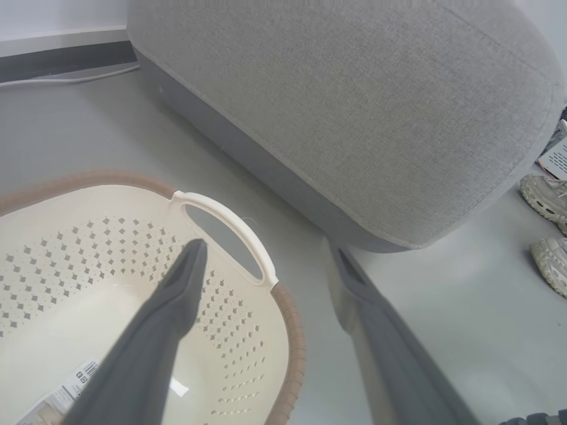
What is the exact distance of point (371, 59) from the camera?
27.9 cm

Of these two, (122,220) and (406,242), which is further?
(406,242)

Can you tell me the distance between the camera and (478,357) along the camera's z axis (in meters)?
0.46

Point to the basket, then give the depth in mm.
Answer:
(9, 266), 203 mm

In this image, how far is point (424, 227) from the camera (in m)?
0.34

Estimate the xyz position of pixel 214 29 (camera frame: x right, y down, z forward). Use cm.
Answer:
(-8.2, -22.0, 34.5)

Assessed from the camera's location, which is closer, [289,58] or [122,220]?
[122,220]

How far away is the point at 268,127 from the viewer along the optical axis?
367 millimetres

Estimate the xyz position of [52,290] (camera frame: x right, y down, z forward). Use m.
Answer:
(-0.215, 0.072, 0.249)

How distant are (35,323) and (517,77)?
1.596 feet

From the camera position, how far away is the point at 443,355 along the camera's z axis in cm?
43.6

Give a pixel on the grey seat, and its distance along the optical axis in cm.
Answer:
(364, 107), 29.8 cm

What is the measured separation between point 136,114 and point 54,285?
36.3 cm

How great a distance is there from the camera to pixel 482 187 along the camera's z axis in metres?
0.29

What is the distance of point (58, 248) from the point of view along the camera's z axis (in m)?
0.23

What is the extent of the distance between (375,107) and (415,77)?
0.138 ft

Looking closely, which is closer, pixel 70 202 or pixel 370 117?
pixel 70 202

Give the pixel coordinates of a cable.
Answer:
[32, 82]

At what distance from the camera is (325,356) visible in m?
0.36

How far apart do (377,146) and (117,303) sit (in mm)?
324
